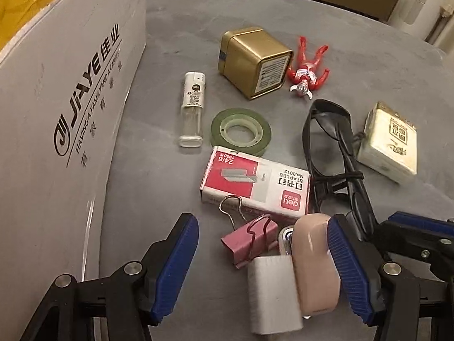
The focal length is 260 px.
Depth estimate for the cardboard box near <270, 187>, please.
Approximately 166 millimeters
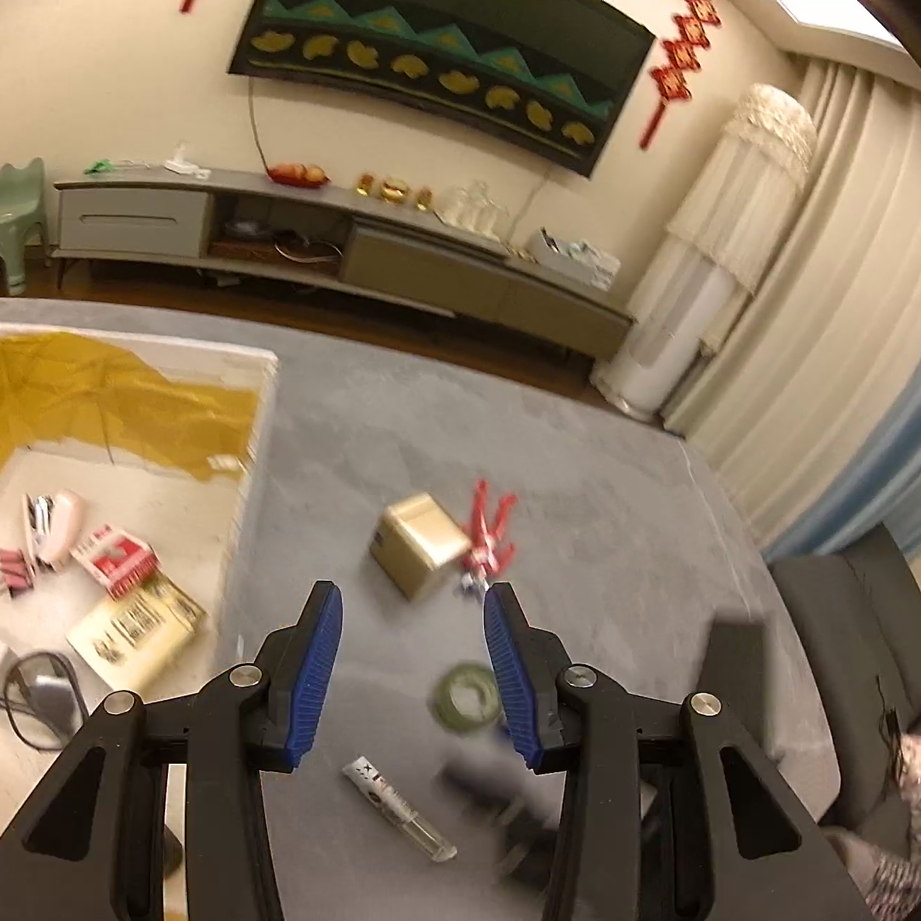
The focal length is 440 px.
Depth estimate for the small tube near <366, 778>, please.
Approximately 206 millimeters
